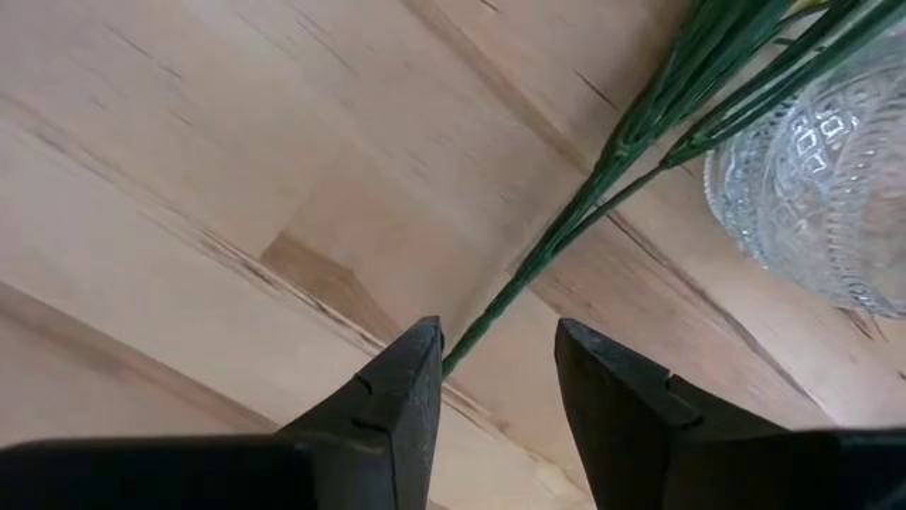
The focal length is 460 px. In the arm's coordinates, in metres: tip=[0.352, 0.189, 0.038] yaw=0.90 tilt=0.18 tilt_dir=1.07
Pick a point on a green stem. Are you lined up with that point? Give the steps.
Green stem: at (524, 276)
Going straight down, the gripper lands at: (470, 266)
Offset right in the picture ~ 0.019 m
Offset up in the picture ~ -0.004 m
Picture right, in the arm's axes = (cos(yaw), sin(yaw)) = (cos(0.90), sin(0.90)) = (0.622, 0.783)
Picture up, in the arm's axes = (-sin(yaw), cos(yaw)) = (-0.783, 0.622)
Move = offset right * picture right + offset up * picture up = 0.019 * (0.622, 0.783) + (-0.004) * (-0.783, 0.622) = (0.015, 0.012) m
New position = tip + move = (0.352, 0.189) + (0.015, 0.012) = (0.367, 0.201) m
Length of the move = sqrt(0.015**2 + 0.012**2) = 0.019 m
Lined up (within 0.02 m)? 0.019 < 0.02, so yes
